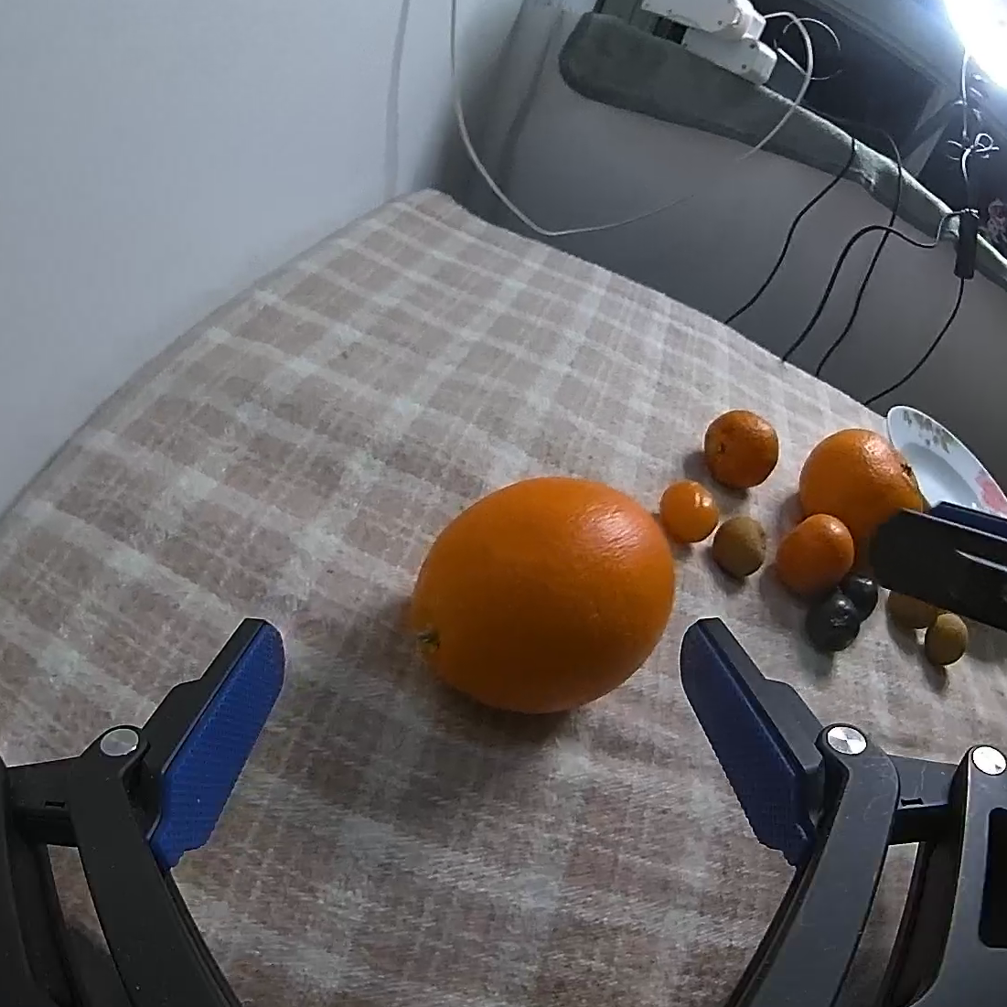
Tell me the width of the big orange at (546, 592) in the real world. ~63 millimetres
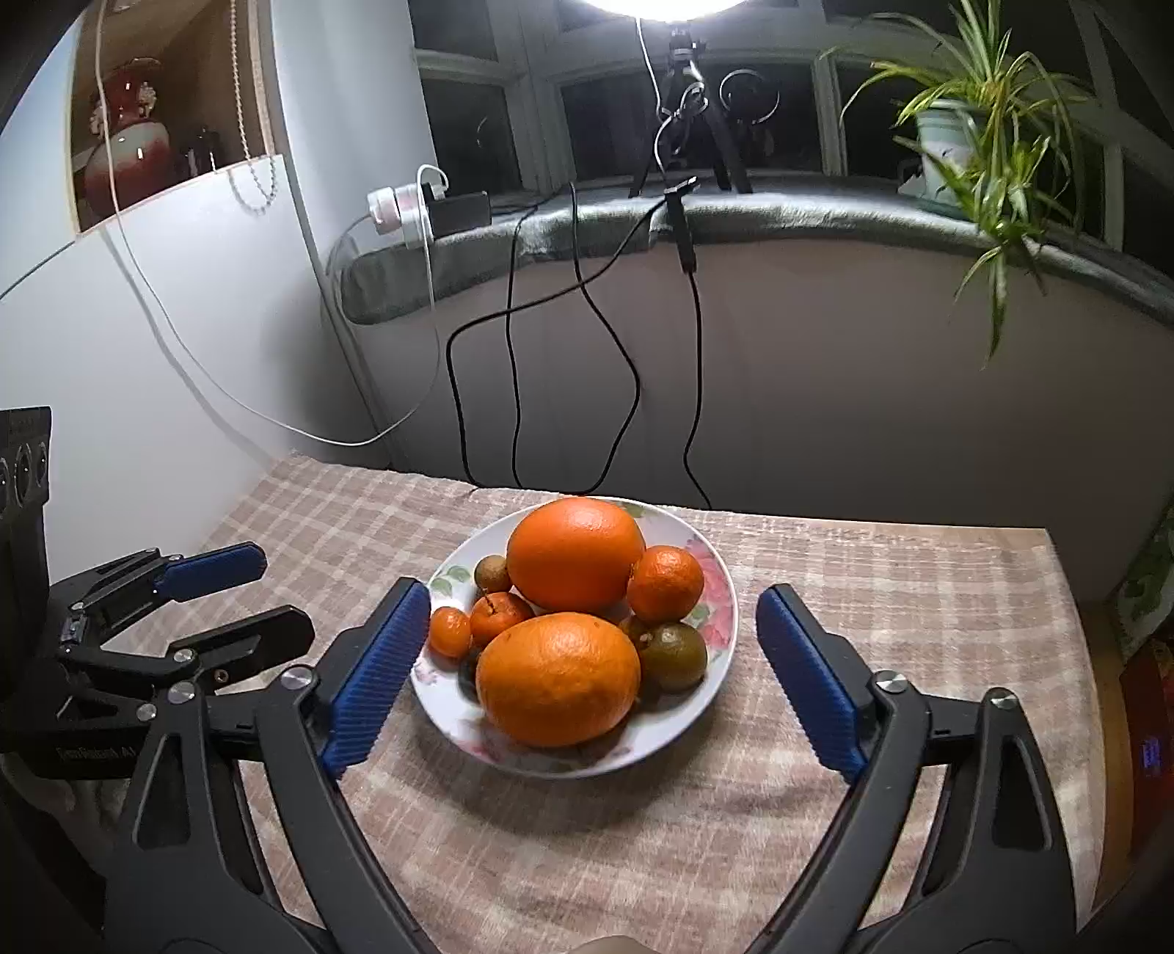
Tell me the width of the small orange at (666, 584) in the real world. ~33 millimetres
